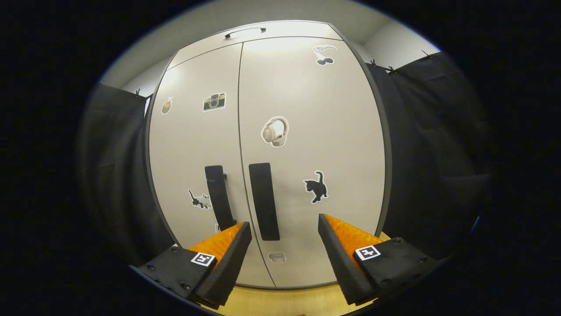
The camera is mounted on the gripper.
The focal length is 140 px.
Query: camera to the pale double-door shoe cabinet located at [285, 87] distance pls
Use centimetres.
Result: 22.2 centimetres.
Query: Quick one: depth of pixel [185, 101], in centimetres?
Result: 23.0 centimetres.
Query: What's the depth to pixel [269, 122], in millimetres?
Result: 229 millimetres.
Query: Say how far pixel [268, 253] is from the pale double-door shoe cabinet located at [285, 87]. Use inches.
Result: 15.5 inches.
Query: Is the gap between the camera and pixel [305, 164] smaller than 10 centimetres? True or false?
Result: False.
